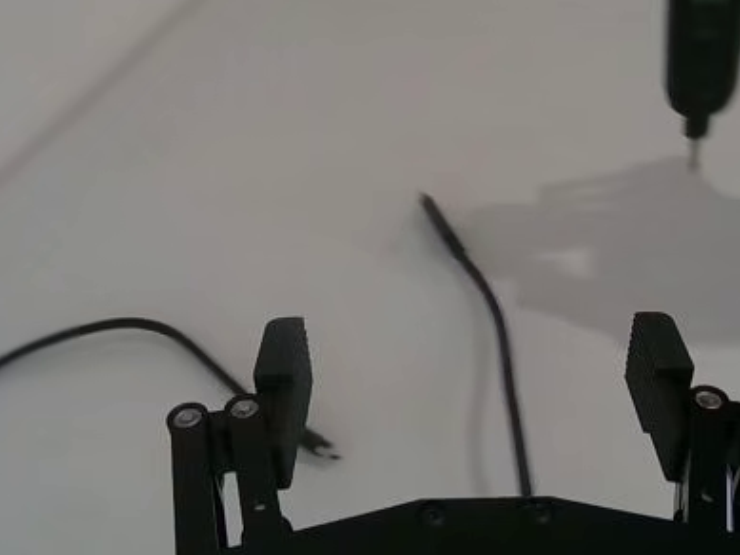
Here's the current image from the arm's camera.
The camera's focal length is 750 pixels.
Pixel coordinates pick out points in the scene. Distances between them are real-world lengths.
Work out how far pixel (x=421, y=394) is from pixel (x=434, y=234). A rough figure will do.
Around 9 cm

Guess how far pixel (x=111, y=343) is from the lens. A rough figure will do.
Around 34 cm

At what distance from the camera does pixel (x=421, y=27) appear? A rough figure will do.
Around 48 cm

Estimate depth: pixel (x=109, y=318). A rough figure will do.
Around 34 cm

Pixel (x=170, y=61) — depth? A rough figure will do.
Around 50 cm

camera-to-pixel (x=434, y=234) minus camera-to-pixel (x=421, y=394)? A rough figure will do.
Around 6 cm

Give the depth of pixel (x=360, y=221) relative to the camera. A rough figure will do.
Around 36 cm

